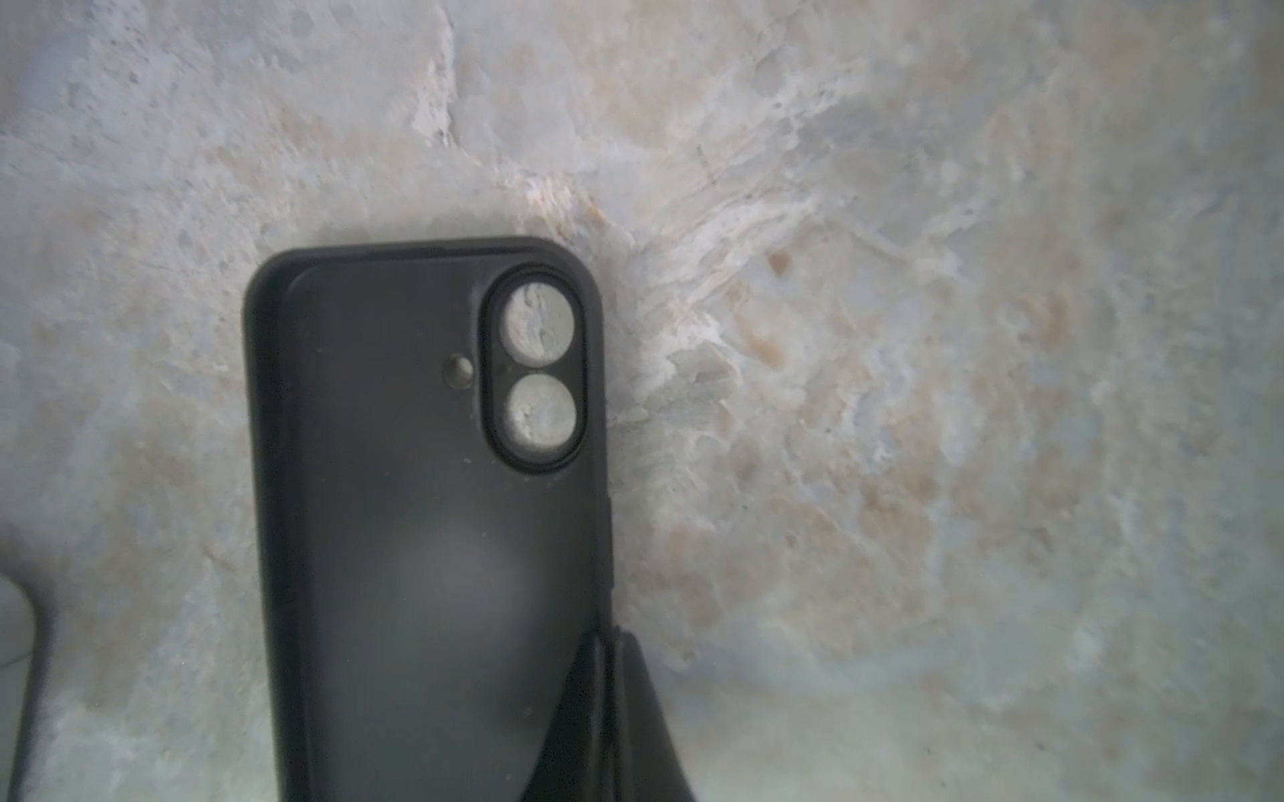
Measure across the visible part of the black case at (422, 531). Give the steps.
Physical size ~ 8.1 cm
Edges: (259, 545), (611, 516)
Size in pixels = sqrt((611 - 259)**2 + (545 - 516)**2) = 353 px
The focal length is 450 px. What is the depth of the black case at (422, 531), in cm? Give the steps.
Distance from the camera = focal length * physical size / size in pixels = 450 * 8.1 / 353 = 10.3 cm
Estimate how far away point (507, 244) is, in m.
0.094
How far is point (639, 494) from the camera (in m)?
0.099
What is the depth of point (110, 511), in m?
0.108
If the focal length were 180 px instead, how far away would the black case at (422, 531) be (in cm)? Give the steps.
Distance from the camera = focal length * physical size / size in pixels = 180 * 8.1 / 353 = 4.1 cm
